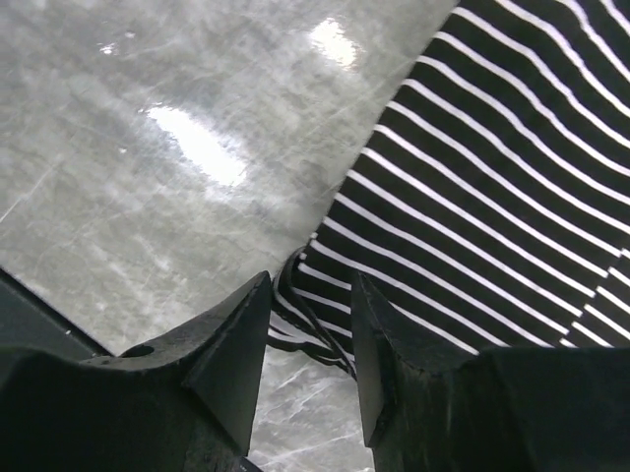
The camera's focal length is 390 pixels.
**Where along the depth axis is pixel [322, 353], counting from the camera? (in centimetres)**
Around 18.1 cm.

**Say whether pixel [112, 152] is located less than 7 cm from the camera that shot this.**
Nope.

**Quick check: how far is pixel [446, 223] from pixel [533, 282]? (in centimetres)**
Around 4.9 cm.

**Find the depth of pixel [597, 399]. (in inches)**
Around 1.2 in.

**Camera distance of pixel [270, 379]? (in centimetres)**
Around 18.9 cm.

